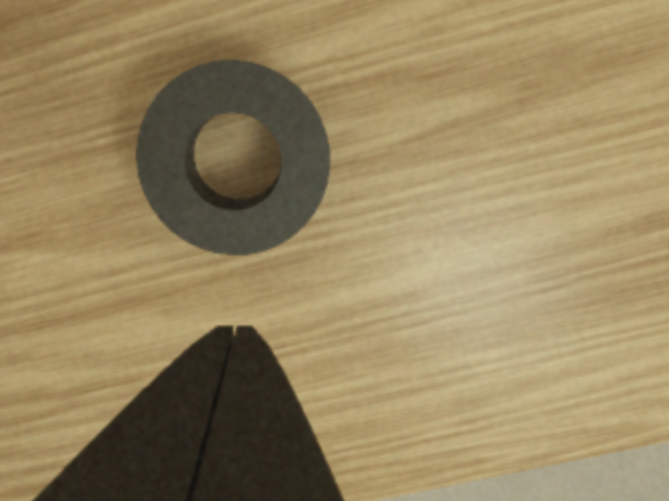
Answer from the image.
The real-world distance between the point at (x=126, y=110) and the point at (x=214, y=292) is approximately 8 cm.
Comparing the point at (x=180, y=104) with the point at (x=214, y=292), the object at greater depth is the point at (x=214, y=292).
In this image, the depth of the point at (x=100, y=314) is roughly 20 cm.
The range from the camera to the point at (x=634, y=46) is 19 cm.
Given the point at (x=514, y=288) and the point at (x=126, y=110), the farther one from the lens is the point at (x=514, y=288).
From where the picture was taken, the point at (x=422, y=286) is about 21 cm away.
Between the point at (x=634, y=46) and the point at (x=100, y=314), the distance is 22 cm.
